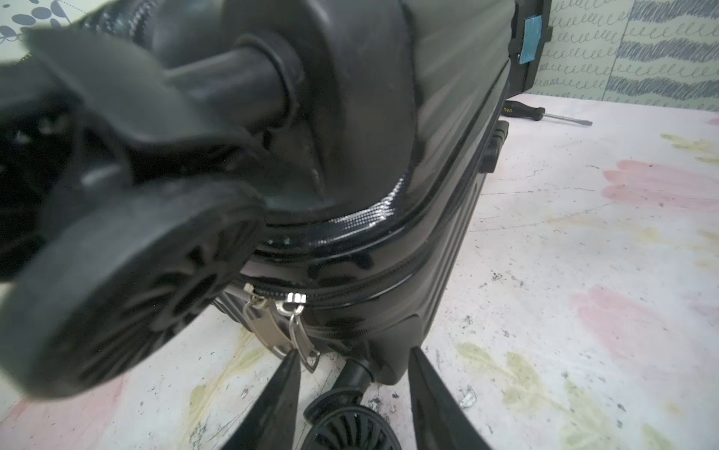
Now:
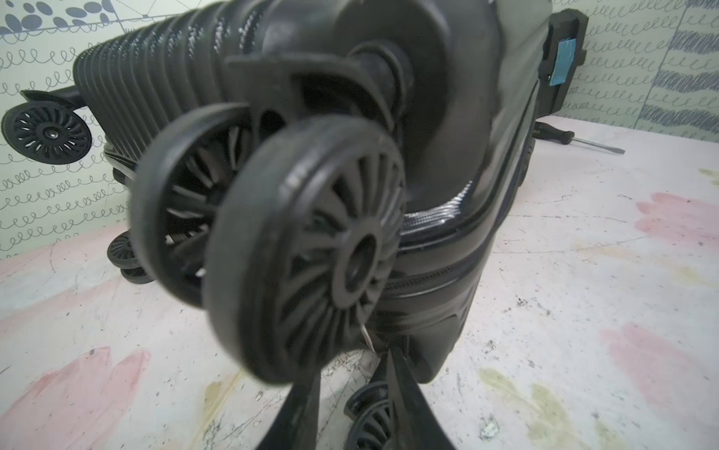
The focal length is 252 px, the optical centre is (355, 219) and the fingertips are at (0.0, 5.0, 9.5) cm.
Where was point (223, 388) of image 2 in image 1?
[207, 390]
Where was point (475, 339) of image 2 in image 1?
[453, 316]
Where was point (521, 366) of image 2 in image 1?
[496, 337]
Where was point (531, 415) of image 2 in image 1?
[506, 382]
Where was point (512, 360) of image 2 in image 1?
[488, 332]
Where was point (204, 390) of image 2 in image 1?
[189, 394]
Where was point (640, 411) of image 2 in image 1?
[605, 367]
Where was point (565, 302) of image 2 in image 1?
[537, 272]
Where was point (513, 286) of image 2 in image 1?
[488, 262]
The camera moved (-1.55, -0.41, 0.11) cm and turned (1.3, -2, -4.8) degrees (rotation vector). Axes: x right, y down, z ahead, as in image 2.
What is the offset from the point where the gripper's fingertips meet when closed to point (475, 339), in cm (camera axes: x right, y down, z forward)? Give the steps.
Match in image 1: (453, 316)
Lens distortion: small
With the camera's turn undone = (453, 316) rotated by (-1.3, 2, 4.8) degrees = (455, 332)
Shift in x = 455 − 475 = -20 px
Pixels from centre = 455 − 355 = 100 px
Depth = (focal length × move right − pixels from centre × move ahead) / shift = (252 × (-1.55) − 100 × 0.11) / (-20) = (-390.6 − 11) / (-20) = -401.6 / (-20) = 20.1 cm
Right of the camera ≈ 9.6 cm
Down from the camera ≈ 9.0 cm
Offset = (right, down, depth) − fingertips = (9.6, 9.0, 20.1) − (0.0, 5.0, 9.5) = (9.6, 4.0, 10.6) cm
Would closing now pinch that exact spot? no
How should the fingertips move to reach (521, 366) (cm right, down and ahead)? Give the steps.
Match in image 1: (496, 337)
Lens distortion: small
With the camera's turn undone = (496, 337) rotated by (-1.3, 2, 4.8) degrees = (498, 359)
Shift in x = 498 − 521 = -23 px
Pixels from centre = 498 − 355 = 143 px
Depth = (focal length × move right − pixels from centre × move ahead) / shift = (252 × (-1.55) − 143 × 0.11) / (-23) = (-390.6 − 15.73) / (-23) = -406.33 / (-23) = 17.7 cm
Right of the camera ≈ 11.7 cm
Down from the camera ≈ 9.7 cm
Offset = (right, down, depth) − fingertips = (11.7, 9.7, 17.7) − (0.0, 5.0, 9.5) = (11.7, 4.7, 8.2) cm
Would closing now pinch that exact spot? no
